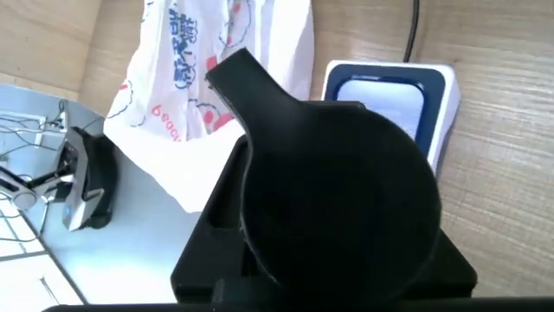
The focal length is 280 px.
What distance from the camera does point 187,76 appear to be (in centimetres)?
39.2

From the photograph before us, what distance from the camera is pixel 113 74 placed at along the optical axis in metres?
0.588

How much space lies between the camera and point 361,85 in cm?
21.5

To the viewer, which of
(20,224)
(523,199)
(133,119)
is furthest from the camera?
(20,224)

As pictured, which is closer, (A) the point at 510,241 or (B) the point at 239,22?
(A) the point at 510,241

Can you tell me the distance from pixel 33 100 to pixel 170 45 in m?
3.250

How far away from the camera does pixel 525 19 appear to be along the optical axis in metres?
0.218

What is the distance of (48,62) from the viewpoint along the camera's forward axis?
0.612 meters

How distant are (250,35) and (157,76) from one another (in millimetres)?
137

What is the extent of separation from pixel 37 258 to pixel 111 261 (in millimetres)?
998

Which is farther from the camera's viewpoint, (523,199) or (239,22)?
(239,22)

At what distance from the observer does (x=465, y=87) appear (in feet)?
0.767

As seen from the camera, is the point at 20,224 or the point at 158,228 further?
the point at 20,224

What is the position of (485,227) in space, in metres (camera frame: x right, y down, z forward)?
(0.160, 0.055, 0.215)

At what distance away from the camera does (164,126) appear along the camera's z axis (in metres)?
0.393

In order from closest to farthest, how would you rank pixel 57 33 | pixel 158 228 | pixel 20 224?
pixel 57 33, pixel 158 228, pixel 20 224

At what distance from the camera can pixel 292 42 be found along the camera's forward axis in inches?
10.41

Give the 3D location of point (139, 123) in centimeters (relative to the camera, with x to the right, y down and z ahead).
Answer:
(-18.2, -4.2, 37.6)

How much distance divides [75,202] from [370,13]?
1953mm

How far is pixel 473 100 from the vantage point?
230mm

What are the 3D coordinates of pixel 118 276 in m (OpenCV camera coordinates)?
(-0.958, 0.737, 1.699)

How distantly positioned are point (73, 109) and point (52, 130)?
0.291m

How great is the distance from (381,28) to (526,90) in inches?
5.28
